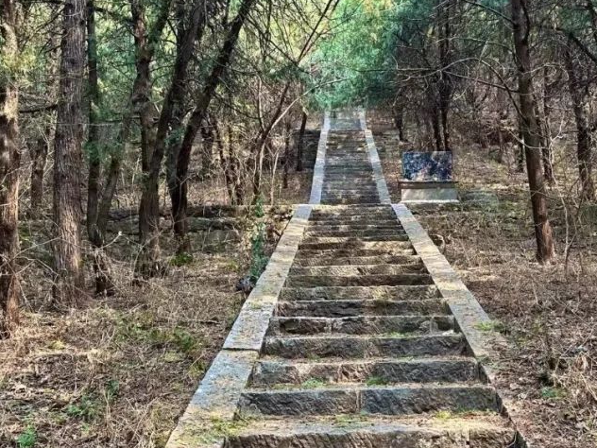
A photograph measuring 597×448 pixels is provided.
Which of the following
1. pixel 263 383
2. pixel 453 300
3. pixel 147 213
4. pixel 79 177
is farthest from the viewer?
pixel 147 213

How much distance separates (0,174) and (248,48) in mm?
5797

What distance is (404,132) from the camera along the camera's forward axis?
89.4 feet

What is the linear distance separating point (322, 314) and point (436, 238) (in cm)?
470

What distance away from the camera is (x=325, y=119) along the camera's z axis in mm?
29864

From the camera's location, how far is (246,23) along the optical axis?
35.1 ft

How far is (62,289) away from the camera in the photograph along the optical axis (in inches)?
303

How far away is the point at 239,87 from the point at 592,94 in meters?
6.90

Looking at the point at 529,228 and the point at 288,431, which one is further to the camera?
the point at 529,228

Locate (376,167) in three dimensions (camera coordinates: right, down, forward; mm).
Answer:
(2265, -1631, 19774)

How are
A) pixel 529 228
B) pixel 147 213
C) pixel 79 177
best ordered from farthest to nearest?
pixel 529 228 → pixel 147 213 → pixel 79 177

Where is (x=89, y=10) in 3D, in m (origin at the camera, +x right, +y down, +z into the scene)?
(-2.67, -2.74, 9.10)

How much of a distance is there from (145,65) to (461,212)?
22.5 feet

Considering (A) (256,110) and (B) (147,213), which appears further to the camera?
(A) (256,110)

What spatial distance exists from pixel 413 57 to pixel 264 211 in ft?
20.0

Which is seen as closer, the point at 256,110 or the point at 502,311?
the point at 502,311

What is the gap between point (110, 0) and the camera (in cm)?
1080

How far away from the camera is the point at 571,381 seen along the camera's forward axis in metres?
4.40

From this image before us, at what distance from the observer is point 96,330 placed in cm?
694

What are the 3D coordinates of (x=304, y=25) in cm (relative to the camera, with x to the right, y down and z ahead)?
(12, -374, 1297)

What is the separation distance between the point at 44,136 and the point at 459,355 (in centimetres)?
919

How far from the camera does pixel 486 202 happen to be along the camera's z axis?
1428cm

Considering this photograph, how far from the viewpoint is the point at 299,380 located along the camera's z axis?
5.21 m
